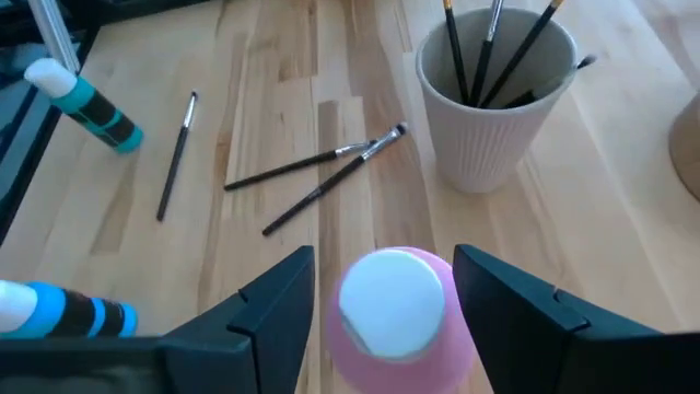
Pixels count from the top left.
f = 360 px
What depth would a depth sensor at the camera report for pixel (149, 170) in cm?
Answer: 34.8 cm
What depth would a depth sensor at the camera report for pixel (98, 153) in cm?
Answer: 37.2 cm
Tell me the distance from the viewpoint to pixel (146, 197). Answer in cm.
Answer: 33.2 cm
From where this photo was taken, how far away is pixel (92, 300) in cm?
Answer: 24.3 cm
